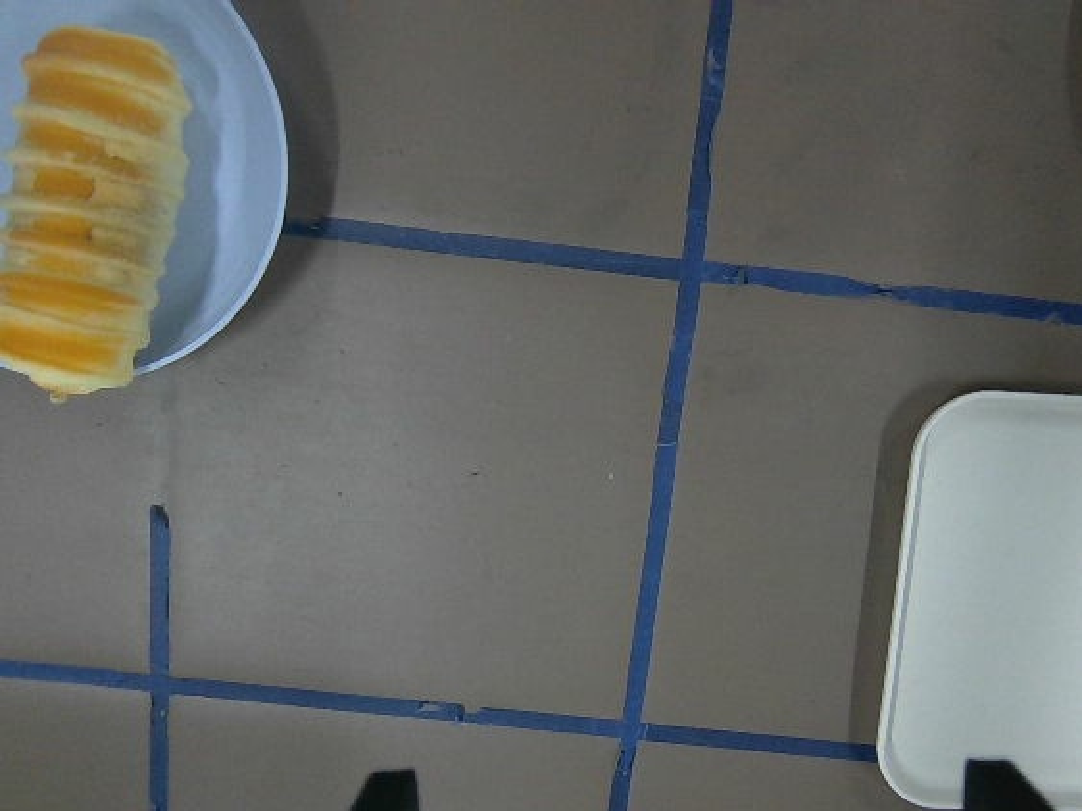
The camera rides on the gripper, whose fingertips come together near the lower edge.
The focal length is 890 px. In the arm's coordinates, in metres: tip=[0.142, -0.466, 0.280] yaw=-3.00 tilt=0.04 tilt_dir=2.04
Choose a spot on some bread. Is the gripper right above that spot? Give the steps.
Bread: at (100, 162)
Going straight down, the gripper lands at: (636, 492)
Offset right in the image: about -0.218 m
Offset up in the image: about 0.154 m
Image right, in the arm's axes = (cos(yaw), sin(yaw)) = (cos(-3.00), sin(-3.00)) = (-0.990, -0.141)
Image up, in the arm's axes = (-sin(yaw), cos(yaw)) = (0.141, -0.990)
Move = offset right * image right + offset up * image up = -0.218 * (-0.990, -0.141) + 0.154 * (0.141, -0.990) = (0.238, -0.122) m
Goal = tip + move = (0.142, -0.466) + (0.238, -0.122) = (0.380, -0.588) m
Distance to move = sqrt(0.238^2 + (-0.122)^2) = 0.267 m
Lined up (within 0.02 m)? 0.267 >= 0.02, so no
